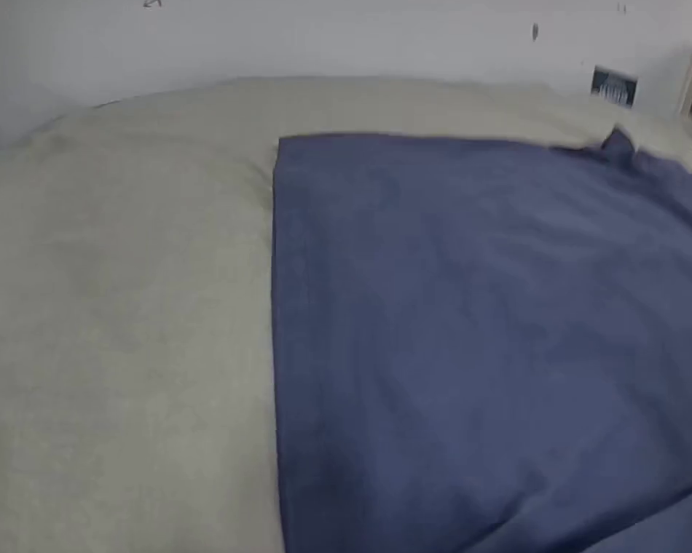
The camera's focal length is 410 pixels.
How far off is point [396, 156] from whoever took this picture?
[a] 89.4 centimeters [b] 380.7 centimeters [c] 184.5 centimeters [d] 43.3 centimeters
[d]
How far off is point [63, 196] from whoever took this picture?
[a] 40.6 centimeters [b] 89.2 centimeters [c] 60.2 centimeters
[a]
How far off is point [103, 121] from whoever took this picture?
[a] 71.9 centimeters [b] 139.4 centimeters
[a]
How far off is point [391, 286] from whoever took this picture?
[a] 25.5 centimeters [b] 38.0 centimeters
[a]
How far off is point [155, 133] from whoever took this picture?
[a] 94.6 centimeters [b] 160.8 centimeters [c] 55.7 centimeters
[c]
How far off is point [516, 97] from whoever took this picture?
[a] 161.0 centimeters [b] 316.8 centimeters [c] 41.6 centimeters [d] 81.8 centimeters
[d]
